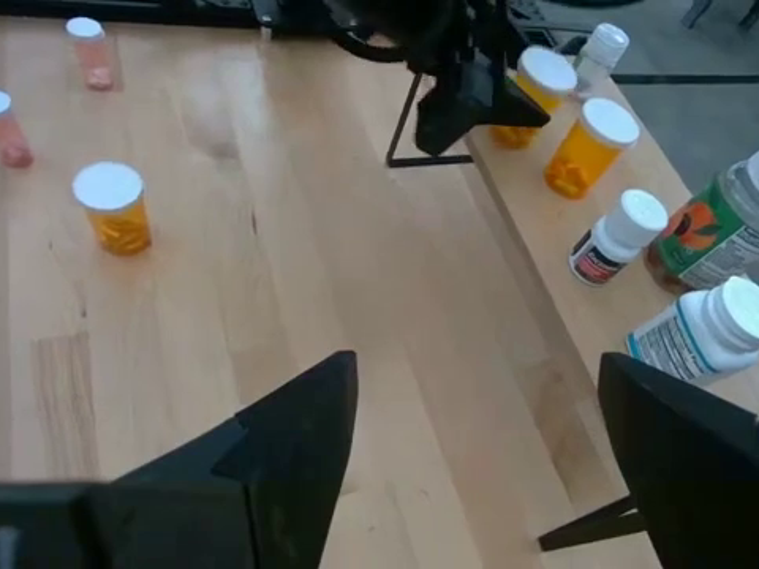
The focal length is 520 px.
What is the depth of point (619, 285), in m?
0.375
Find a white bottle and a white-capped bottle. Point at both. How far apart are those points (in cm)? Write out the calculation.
White bottle: at (699, 342), depth ≈ 29.7 cm
White-capped bottle: at (604, 48), depth ≈ 43.6 cm
Difference across the image ≈ 23.6 cm
Depth difference = 43.6 - 29.7 = 13.9 cm
Total distance = sqrt(difference across the image^2 + depth difference^2) = sqrt(23.6^2 + 13.9^2) = 27.4 cm
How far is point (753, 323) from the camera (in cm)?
28.3
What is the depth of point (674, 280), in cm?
39.3
